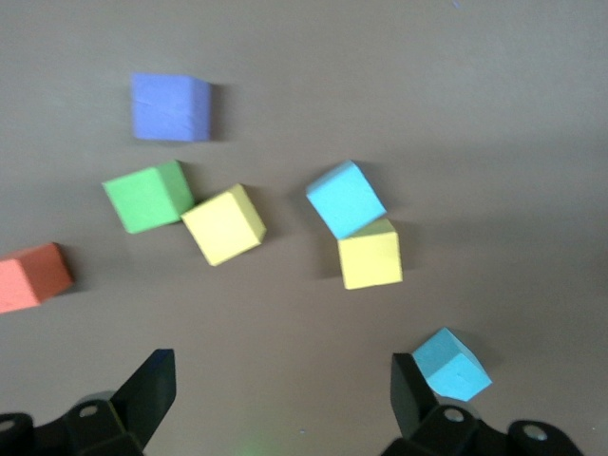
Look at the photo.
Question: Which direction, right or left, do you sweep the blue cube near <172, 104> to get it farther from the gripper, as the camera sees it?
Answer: left

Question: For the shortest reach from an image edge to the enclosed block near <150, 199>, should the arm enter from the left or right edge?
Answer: left

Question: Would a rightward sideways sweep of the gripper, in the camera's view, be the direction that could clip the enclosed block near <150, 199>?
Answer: no

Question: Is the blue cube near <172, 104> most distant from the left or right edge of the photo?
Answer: right

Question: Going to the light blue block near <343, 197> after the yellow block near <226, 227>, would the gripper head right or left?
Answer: right

